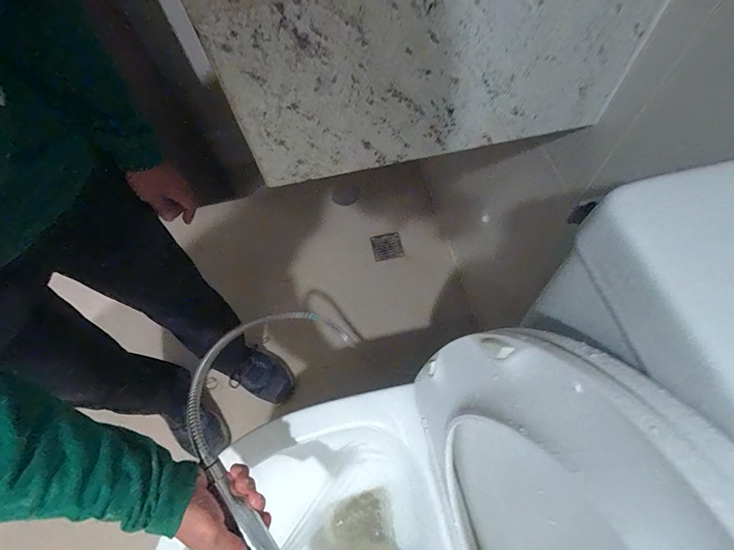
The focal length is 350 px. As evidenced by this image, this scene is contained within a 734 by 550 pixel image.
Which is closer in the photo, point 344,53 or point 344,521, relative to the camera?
point 344,53

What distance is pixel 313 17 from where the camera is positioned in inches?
10.81

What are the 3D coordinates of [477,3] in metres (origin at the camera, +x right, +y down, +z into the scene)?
(0.091, -0.223, 0.291)

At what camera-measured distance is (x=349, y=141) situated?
14.98 inches

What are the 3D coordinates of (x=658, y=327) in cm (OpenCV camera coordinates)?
(14.8, 2.7, 18.0)

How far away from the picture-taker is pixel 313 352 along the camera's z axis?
1015mm

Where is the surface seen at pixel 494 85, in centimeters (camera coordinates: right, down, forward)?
(12.9, -19.1, 35.7)

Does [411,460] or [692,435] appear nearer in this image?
[692,435]

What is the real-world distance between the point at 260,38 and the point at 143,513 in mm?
434

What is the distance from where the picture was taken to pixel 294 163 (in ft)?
1.285

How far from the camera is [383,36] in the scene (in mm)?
293

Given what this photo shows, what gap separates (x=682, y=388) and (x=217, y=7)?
36.6 cm

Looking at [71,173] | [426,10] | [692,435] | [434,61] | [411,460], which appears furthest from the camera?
[411,460]

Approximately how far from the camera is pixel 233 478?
405mm

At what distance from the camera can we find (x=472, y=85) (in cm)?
35.1

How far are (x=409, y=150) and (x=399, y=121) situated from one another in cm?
4.1

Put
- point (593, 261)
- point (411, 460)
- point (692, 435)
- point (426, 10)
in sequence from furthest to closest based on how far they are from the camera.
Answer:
point (411, 460) > point (426, 10) > point (593, 261) > point (692, 435)

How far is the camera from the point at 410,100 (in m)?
0.351

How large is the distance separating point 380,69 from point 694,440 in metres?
0.331

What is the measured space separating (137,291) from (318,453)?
17.10 inches

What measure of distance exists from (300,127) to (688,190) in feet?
1.019

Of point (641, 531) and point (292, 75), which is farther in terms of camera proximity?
point (292, 75)

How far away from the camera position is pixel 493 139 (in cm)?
42.0
